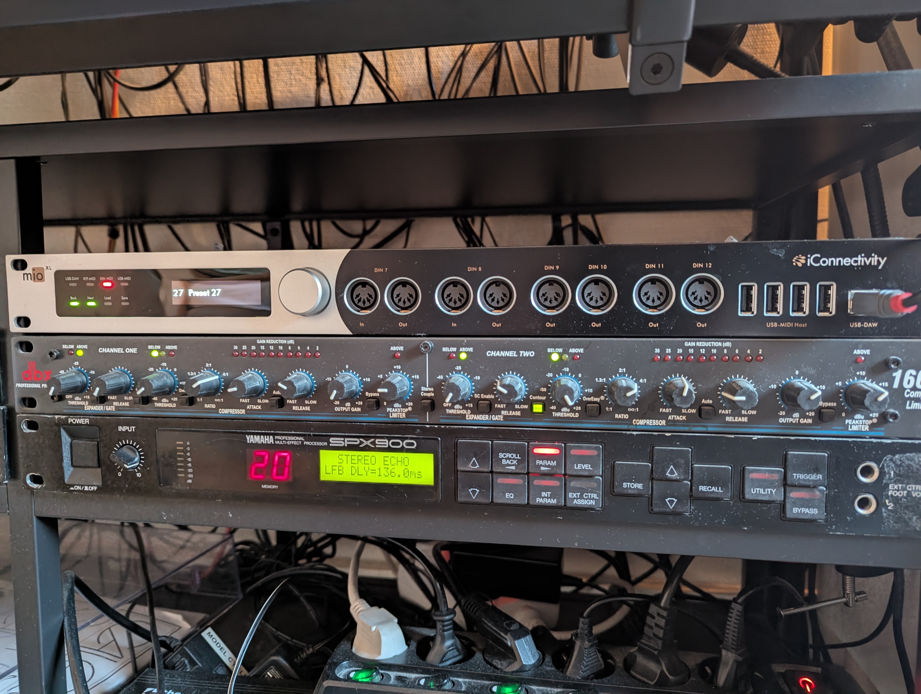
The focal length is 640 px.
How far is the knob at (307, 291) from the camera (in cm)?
32.5
